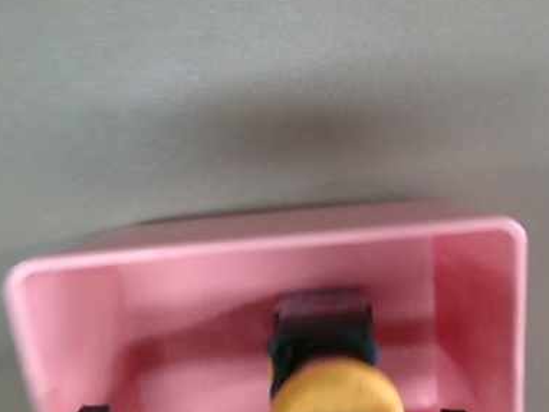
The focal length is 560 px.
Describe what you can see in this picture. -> A pink open box sits on a grey surface, with a dark object that has a rounded yellow part inside it, and the view is somewhat blurry.
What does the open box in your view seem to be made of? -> It seems to be made of plastic.
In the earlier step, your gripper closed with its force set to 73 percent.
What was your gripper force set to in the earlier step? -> It was set to 73 percent.
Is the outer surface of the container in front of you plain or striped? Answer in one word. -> Plain
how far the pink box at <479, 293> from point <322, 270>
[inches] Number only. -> 2.6
